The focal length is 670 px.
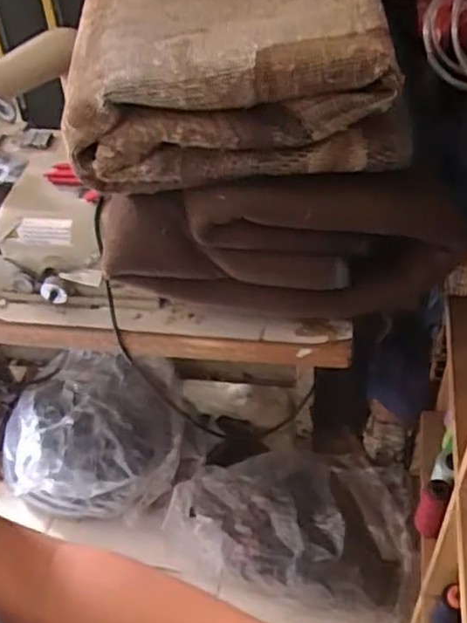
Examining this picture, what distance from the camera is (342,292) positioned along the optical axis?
865 mm

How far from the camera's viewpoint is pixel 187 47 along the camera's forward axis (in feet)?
2.264

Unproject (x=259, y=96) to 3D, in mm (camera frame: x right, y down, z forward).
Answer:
(27, -220, 674)

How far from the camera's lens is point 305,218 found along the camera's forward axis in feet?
2.493

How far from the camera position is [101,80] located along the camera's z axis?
66.8 cm

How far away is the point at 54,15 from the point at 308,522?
103.2 centimetres

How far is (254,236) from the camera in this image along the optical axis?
77.7 centimetres

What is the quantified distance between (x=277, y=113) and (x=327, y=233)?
16.2cm

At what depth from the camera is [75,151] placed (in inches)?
28.03

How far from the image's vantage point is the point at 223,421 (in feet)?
5.281

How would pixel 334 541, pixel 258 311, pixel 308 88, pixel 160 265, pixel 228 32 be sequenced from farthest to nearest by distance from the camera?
pixel 334 541 > pixel 258 311 > pixel 160 265 > pixel 228 32 > pixel 308 88

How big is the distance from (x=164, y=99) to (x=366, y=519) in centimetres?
94.0

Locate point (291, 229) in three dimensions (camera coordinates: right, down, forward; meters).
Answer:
(0.068, -0.096, 0.771)

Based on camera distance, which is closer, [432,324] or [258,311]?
[258,311]

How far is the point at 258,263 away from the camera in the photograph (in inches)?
32.02

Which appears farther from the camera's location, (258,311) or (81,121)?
(258,311)

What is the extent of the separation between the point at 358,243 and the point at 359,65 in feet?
0.752

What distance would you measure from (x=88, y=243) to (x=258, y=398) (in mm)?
807

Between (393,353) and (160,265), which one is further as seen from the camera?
(393,353)

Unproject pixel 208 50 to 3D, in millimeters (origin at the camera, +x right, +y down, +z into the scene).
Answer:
(-26, -270, 680)

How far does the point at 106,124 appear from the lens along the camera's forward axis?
0.689 metres

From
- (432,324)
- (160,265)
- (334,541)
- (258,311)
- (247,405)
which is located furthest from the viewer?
(247,405)

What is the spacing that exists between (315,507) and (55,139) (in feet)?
2.716
